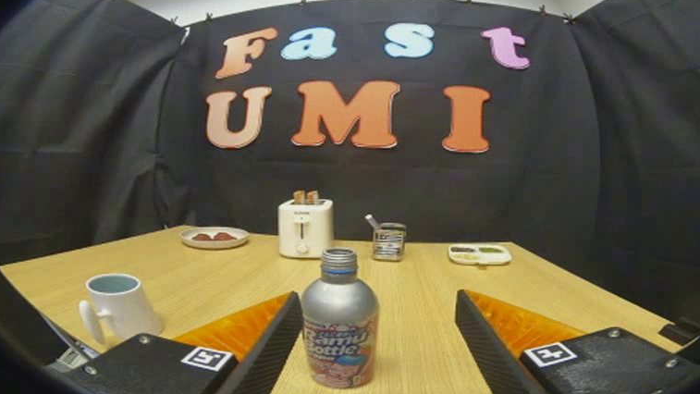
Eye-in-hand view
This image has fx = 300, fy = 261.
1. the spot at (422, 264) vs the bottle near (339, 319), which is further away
The spot at (422, 264).
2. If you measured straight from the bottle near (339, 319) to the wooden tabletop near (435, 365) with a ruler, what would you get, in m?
0.170 metres.
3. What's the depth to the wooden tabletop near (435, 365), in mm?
292 millimetres.
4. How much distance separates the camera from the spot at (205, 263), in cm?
66.2 centimetres.
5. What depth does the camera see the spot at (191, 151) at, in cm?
108.3 centimetres.
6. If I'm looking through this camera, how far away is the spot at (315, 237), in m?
0.759 metres.
